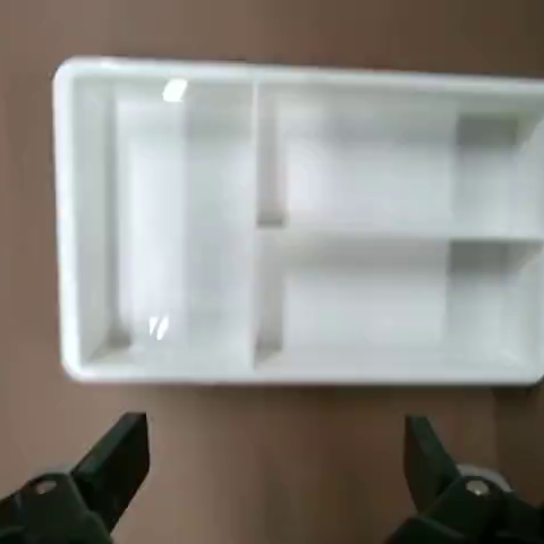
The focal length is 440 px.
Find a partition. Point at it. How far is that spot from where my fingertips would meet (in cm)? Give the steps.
Where the fingertips would meet: at (279, 420), depth ≈ 15.6 cm
Partition: at (311, 221), depth ≈ 23.5 cm
Forward = object depth − fingertip depth = 23.5 − 15.6 = 7.9 cm
Right of the fingertips ≈ 1.3 cm
Down from the fingertips ≈ -8.1 cm
Distance = √(forward² + right² + down²) = √(7.9² + 1.3² + (-8.1)²) = 11.4 cm
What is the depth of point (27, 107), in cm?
22.2
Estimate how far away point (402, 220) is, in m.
0.237
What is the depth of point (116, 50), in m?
0.222
